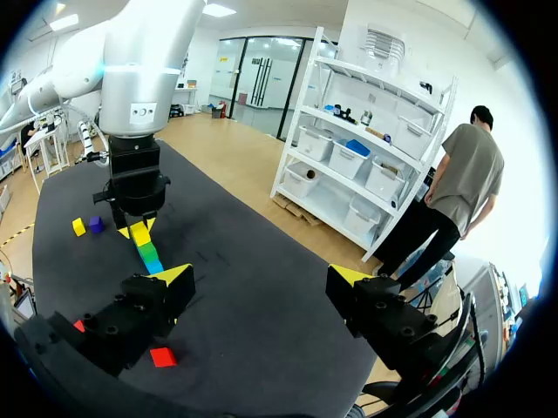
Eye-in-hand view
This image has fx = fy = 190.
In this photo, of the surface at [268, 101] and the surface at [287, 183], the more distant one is the surface at [268, 101].
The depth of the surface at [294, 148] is 1.58 metres.
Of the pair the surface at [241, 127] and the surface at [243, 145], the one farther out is the surface at [241, 127].
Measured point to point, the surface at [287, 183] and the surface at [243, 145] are 1.45 metres apart.
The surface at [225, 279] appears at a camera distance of 0.35 metres.
